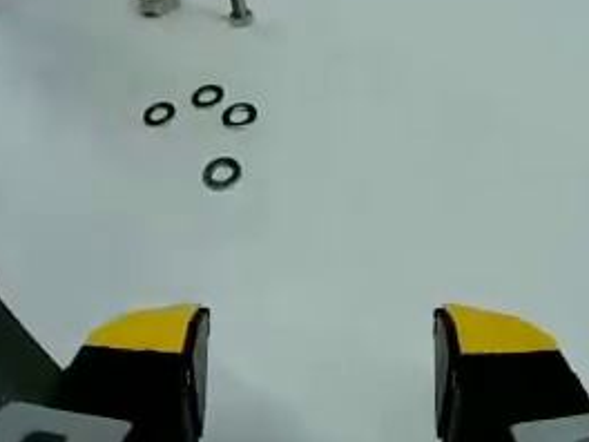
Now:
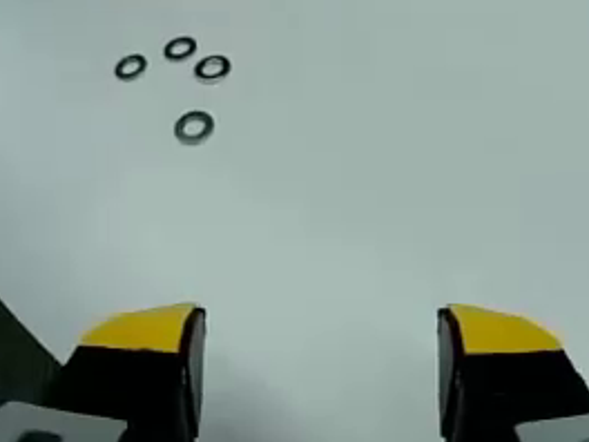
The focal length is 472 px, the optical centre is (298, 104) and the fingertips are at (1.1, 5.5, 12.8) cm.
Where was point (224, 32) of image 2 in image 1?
[250, 79]
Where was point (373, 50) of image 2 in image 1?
[395, 93]
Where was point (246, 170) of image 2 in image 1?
[271, 214]
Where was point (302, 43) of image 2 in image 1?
[326, 89]
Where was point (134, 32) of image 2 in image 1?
[162, 79]
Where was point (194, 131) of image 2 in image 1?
[222, 178]
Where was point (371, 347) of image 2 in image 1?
[378, 373]
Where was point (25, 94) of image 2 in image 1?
[54, 139]
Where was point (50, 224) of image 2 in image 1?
[78, 264]
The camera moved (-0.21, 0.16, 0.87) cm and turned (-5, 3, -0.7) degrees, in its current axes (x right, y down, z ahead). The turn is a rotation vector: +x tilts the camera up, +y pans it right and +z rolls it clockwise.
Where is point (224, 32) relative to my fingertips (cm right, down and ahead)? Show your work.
In image 1: (250, 79)
Lens distortion: small
Without the rotation = (250, 79) rotated by (5, -3, 0.7) degrees = (225, 36)
Parallax in y = 36 - 32 = 4 px, too small to triangulate
Depth by eye ≈ 26.3 cm
Right of the camera = (x - centre x) · depth / focal length = (224 - 298) · 26.3 / 472 = -4.1 cm
Down from the camera = (y - centre y) · depth / focal length = (32 - 104) · 26.3 / 472 = -4.0 cm
From the fingertips = (right, down, depth) - fingertips = (-4.1, -4.0, 26.3) - (1.1, 5.5, 12.8) = (-5.2, -9.5, 13.5) cm
Between the fingers? no
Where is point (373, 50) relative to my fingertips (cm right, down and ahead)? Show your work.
In image 1: (395, 93)
Lens distortion: small
Without the rotation = (395, 93) rotated by (5, -3, 0.7) degrees = (370, 53)
Parallax in x = 370 - 373 = -3 px, too small to triangulate
Depth by eye ≈ 24.3 cm
Right of the camera = (x - centre x) · depth / focal length = (373 - 298) · 24.3 / 472 = 3.9 cm
Down from the camera = (y - centre y) · depth / focal length = (50 - 104) · 24.3 / 472 = -2.8 cm
From the fingertips = (right, down, depth) - fingertips = (3.9, -2.8, 24.3) - (1.1, 5.5, 12.8) = (2.8, -8.3, 11.5) cm
Between the fingers? no
